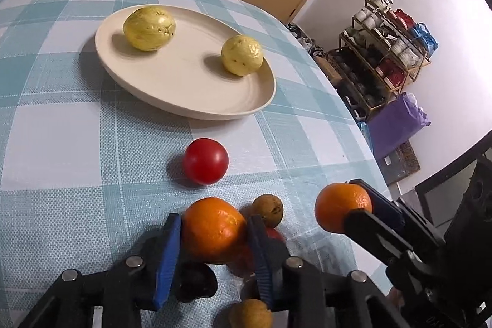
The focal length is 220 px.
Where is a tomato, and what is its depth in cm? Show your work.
Pixel: (206, 161)
Endpoints: (196, 184), (214, 140)
Apparent size = sqrt((214 - 196)**2 + (184 - 140)**2) = 48 px
Physical size ~ 3.7 cm
Depth = focal length * physical size / apparent size = 220 * 3.7 / 48 = 17.0 cm
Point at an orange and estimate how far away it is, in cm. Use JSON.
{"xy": [213, 235], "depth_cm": 12.1}
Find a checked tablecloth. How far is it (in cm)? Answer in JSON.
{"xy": [42, 160], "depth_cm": 13.4}
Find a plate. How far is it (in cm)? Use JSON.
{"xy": [185, 96], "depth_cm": 22.6}
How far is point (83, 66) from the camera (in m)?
0.192
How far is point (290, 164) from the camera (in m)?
0.250
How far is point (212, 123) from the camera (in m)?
0.226
